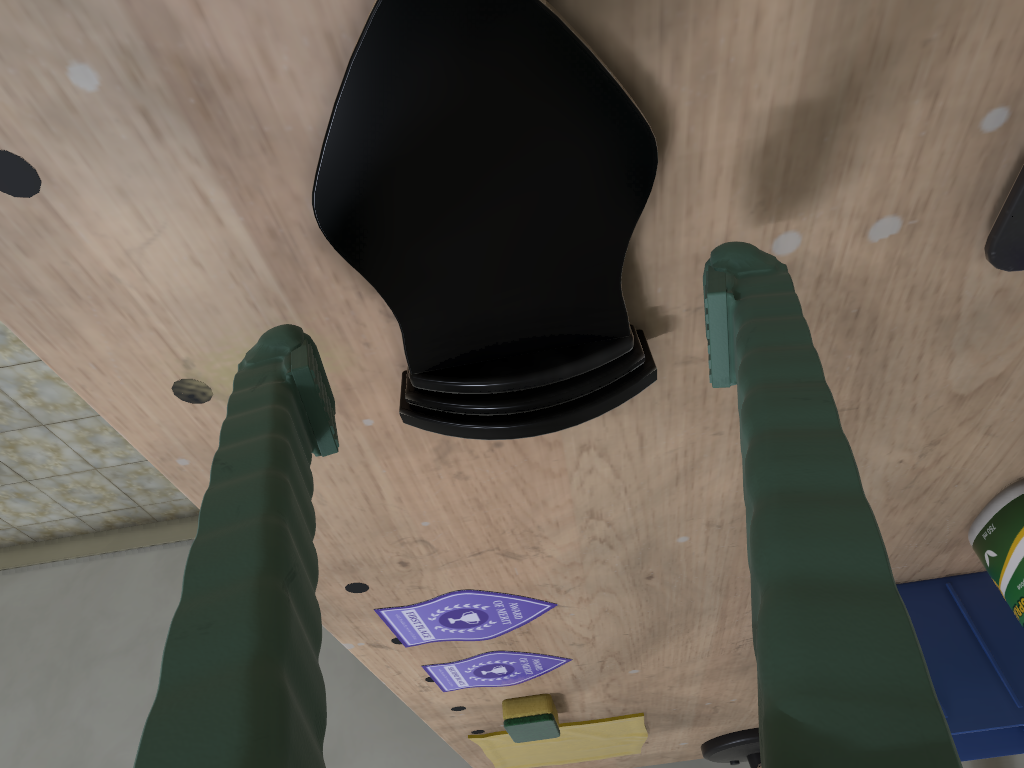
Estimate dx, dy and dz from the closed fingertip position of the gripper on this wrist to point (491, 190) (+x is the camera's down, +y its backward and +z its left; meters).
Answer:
(-0.051, 0.012, 0.007)

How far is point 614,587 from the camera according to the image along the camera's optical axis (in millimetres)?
529

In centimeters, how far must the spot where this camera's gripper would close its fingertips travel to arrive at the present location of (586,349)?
5.2

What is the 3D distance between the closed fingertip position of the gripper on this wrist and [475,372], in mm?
46

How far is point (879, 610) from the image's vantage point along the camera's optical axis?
0.08 metres

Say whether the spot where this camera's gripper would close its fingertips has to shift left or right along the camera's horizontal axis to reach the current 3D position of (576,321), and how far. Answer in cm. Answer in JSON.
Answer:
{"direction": "right", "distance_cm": 2.8}

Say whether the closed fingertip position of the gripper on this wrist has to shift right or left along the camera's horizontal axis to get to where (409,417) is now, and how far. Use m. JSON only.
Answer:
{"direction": "left", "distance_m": 0.048}

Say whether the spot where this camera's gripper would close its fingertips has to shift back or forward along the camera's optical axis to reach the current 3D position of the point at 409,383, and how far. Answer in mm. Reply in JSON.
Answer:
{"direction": "forward", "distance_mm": 57}

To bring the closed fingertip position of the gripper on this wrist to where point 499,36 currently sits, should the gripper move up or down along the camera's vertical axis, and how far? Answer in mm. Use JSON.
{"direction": "up", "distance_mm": 86}

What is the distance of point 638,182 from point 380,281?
10.5cm

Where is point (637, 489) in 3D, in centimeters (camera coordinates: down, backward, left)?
(7.1, -41.4, -8.4)

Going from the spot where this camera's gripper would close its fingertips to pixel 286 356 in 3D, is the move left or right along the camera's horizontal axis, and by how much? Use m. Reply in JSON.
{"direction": "left", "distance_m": 0.076}

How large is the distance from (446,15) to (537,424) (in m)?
0.16

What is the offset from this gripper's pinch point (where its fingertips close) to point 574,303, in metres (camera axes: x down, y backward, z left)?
(-0.015, -0.026, -0.026)

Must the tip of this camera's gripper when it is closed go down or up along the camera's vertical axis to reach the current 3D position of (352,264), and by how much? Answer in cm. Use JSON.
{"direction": "up", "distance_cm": 2.8}

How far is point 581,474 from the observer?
0.40m

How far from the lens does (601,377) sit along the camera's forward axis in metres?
0.27

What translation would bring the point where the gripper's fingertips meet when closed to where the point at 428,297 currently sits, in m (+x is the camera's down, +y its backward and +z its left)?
(-0.017, -0.018, 0.034)

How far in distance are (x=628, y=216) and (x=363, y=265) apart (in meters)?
0.10

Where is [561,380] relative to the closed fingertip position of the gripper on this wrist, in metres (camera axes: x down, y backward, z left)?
(0.017, -0.039, -0.022)
